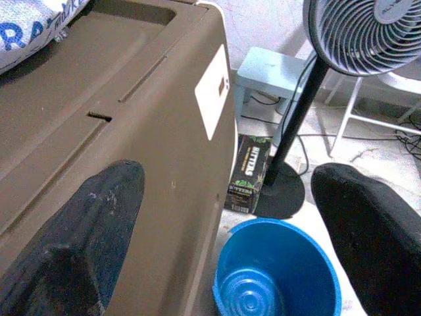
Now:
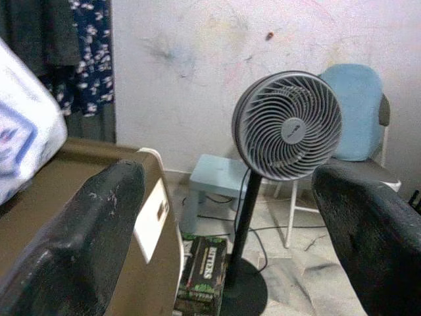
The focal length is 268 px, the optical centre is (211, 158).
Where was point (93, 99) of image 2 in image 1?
out of view
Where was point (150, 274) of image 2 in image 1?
[212, 152]
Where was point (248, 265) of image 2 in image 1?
[288, 168]
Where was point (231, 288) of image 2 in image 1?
[269, 187]
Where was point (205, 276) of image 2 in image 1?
[246, 173]
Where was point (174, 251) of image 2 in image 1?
[231, 137]
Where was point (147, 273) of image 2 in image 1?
[208, 150]
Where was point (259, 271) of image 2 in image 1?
[299, 175]
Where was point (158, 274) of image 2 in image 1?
[217, 156]
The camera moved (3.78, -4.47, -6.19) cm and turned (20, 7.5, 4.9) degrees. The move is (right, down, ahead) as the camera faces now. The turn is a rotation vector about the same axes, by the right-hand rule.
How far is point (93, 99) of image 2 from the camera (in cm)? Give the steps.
Same point in image 1: out of view, so can't triangulate
Depth ≈ 88.9 cm
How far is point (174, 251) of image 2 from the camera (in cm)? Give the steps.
Same point in image 1: (231, 137)
Lens distortion: small
Without the rotation = (231, 137) rotated by (-20, -7.5, -4.9) degrees = (198, 232)
Parallax in x = 198 - 174 = 24 px
Pixels from centre = 198 - 211 = -13 px
Depth = (focal length * move right - pixels from centre * move ahead) / parallax = (268 * 3.78 - (-13) * (-6.19)) / 24 = (1013.04 - 80.47) / 24 = 932.57 / 24 = 38.9 cm
